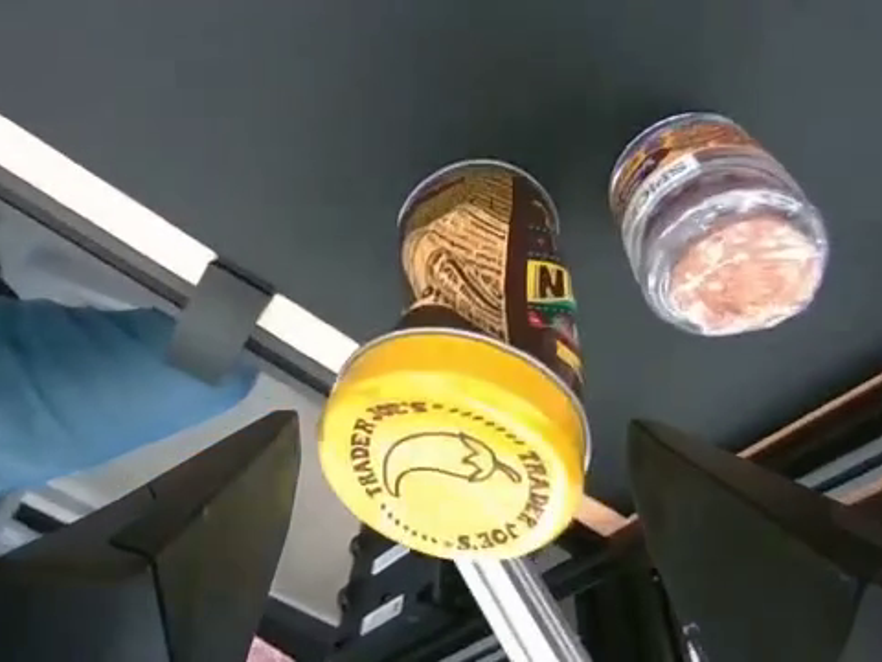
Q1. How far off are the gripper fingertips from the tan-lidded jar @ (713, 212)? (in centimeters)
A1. 6.7 cm

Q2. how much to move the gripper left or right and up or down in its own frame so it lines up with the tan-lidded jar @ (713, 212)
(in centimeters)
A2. 5.1 cm to the right; 3.6 cm up

